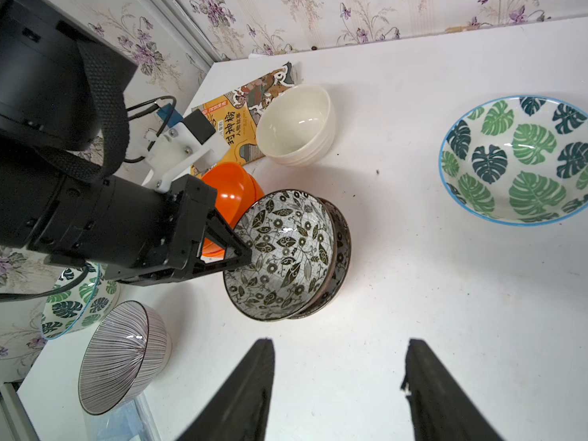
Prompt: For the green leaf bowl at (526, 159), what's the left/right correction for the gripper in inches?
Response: right: 7.5

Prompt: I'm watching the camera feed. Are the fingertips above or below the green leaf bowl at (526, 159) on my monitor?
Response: below

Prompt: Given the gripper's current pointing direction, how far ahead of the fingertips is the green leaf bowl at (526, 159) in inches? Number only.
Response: 7.7

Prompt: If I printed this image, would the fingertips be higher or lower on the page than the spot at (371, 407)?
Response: higher

